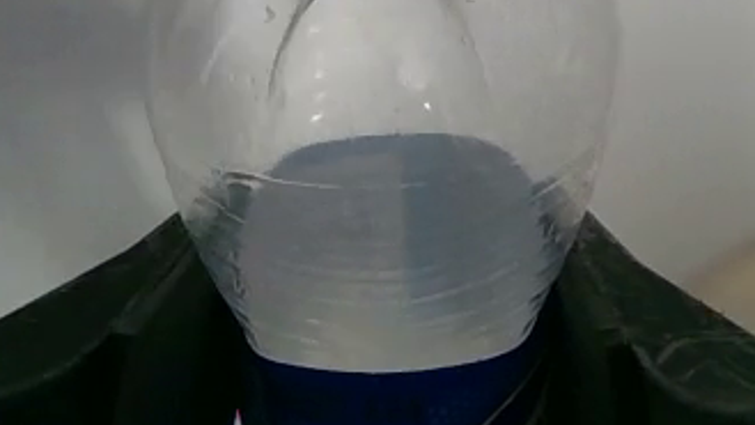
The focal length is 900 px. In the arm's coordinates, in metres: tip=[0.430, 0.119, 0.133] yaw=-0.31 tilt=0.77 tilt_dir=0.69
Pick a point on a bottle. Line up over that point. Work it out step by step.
Bottle: at (430, 240)
Where the gripper would land: (397, 206)
Error right in the image: about -0.007 m (as if seen from straight overhead; perspective puts the point's pixel right of the landing spot)
Error up in the image: about 0.004 m
Image right, in the arm's axes = (cos(yaw), sin(yaw)) = (cos(-0.31), sin(-0.31)) = (0.952, -0.305)
Image up, in the arm's axes = (-sin(yaw), cos(yaw)) = (0.305, 0.952)
Move = error right * image right + error up * image up = -0.007 * (0.952, -0.305) + 0.004 * (0.305, 0.952) = (-0.005, 0.006) m
New position = tip + move = (0.430, 0.119) + (-0.005, 0.006) = (0.425, 0.125) m
Length of the move = sqrt((-0.005)^2 + 0.006^2) = 0.008 m
Lined up before moving (within 0.02 m)? 0.008 < 0.02, so yes
